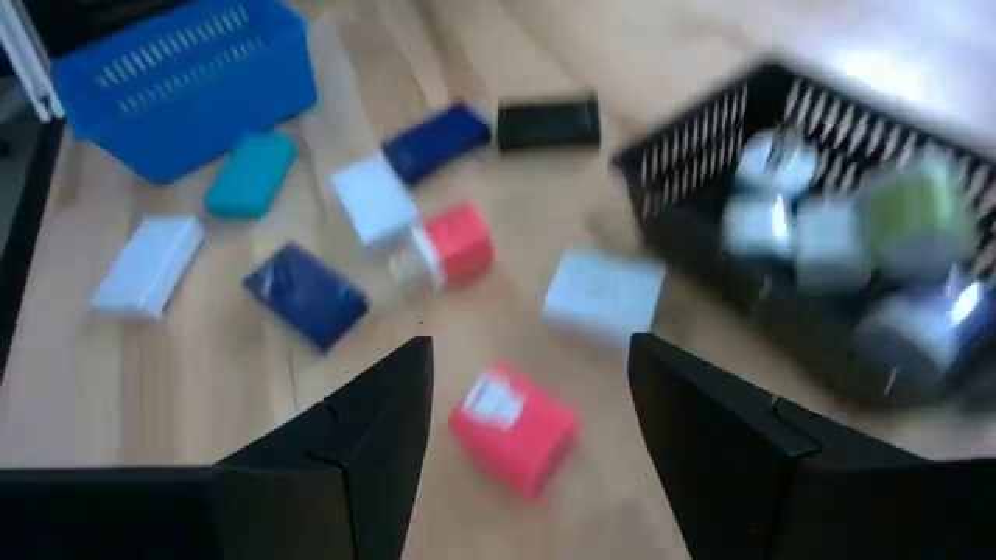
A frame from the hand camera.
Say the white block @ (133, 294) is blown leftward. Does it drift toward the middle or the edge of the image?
The edge.

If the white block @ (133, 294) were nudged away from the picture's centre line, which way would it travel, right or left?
Left.

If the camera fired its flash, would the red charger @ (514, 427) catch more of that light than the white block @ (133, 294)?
Yes.

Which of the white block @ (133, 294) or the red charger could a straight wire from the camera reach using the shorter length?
The red charger.

